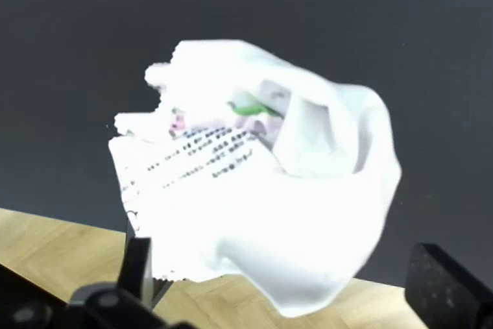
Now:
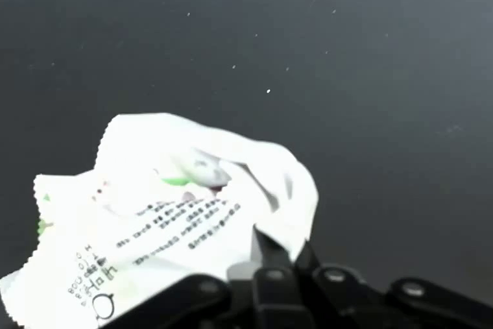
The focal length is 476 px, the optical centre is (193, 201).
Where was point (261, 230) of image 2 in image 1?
moved
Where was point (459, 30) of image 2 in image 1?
out of view
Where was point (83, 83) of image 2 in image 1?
out of view
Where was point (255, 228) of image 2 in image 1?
moved
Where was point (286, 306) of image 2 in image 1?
on the gripper
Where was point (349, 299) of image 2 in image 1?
on the gripper
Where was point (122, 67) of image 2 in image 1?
out of view
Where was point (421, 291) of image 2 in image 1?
on the gripper
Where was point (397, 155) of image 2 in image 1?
out of view
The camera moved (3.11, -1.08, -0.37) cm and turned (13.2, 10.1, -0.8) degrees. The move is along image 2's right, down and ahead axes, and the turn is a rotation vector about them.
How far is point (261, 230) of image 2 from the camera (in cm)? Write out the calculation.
In image 1: it moved, so can't triangulate
Depth ≈ 16.1 cm
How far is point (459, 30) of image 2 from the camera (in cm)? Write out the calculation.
In image 1: out of view, so can't triangulate
Depth ≈ 39.4 cm
